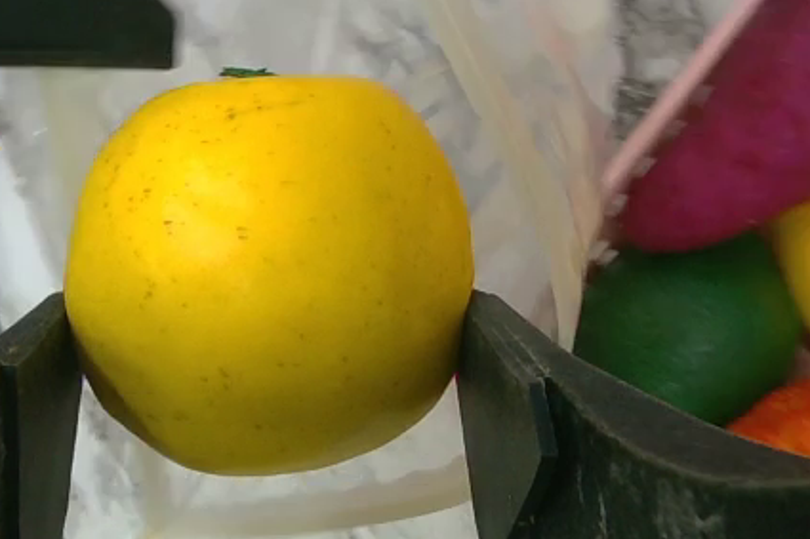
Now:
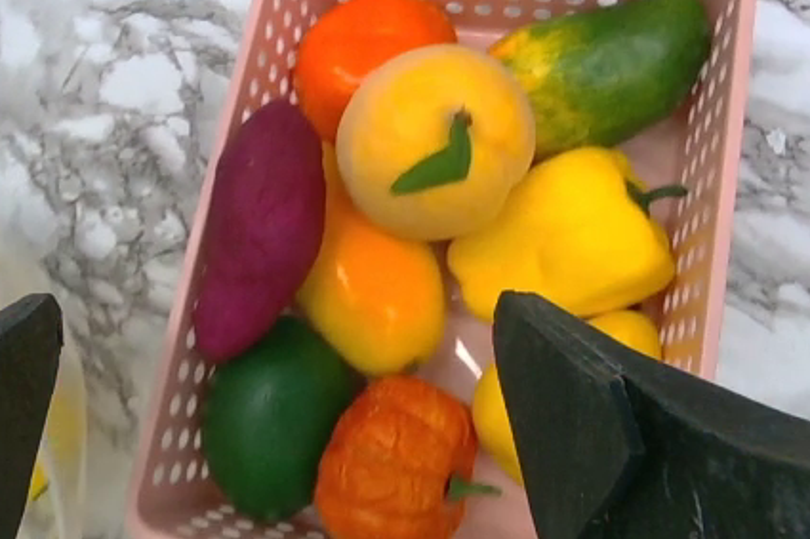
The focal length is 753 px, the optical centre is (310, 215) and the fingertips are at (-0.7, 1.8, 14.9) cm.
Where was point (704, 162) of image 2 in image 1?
out of view
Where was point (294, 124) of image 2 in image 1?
out of view
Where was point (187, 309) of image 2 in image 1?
[634, 167]
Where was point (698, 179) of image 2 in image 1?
out of view
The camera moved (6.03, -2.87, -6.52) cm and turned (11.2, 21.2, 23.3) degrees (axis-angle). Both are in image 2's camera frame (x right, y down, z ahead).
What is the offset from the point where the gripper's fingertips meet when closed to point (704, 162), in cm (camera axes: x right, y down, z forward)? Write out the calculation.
In image 1: out of view, so can't triangulate
Depth ≈ 30.7 cm
Right of the camera = (x - centre x) · depth / focal length = (704 - 310) · 30.7 / 753 = 16.1 cm
Down from the camera = (y - centre y) · depth / focal length = (162 - 215) · 30.7 / 753 = -2.2 cm
From the fingertips = (right, down, depth) - fingertips = (16.1, -2.2, 30.7) - (-0.7, 1.8, 14.9) = (16.8, -4.0, 15.8) cm
Would closing now pinch that exact spot? no
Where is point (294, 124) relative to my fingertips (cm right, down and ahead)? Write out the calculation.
In image 1: out of view, so can't triangulate
Depth ≈ 32.2 cm
Right of the camera = (x - centre x) · depth / focal length = (294 - 310) · 32.2 / 753 = -0.7 cm
Down from the camera = (y - centre y) · depth / focal length = (124 - 215) · 32.2 / 753 = -3.9 cm
From the fingertips = (right, down, depth) - fingertips = (-0.7, -3.9, 32.2) - (-0.7, 1.8, 14.9) = (0.0, -5.7, 17.3) cm
Would closing now pinch that exact spot? no
